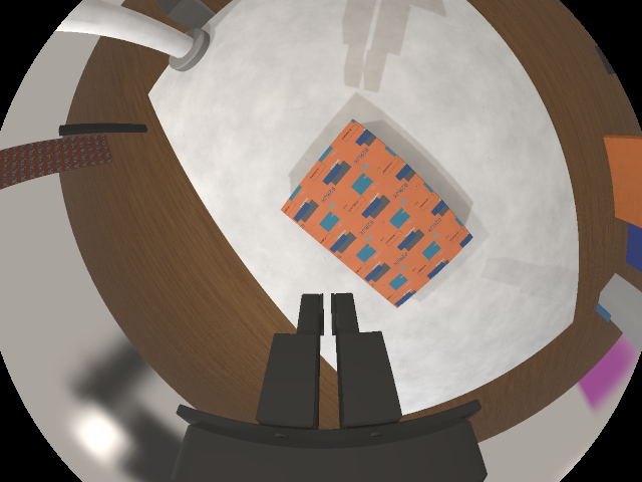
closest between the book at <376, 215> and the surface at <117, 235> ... the book at <376, 215>
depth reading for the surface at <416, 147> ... 22.2 centimetres
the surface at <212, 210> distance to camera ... 30.6 centimetres
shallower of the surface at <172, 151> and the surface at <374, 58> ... the surface at <374, 58>
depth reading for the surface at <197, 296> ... 139.3 centimetres
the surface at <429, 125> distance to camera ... 20.8 centimetres
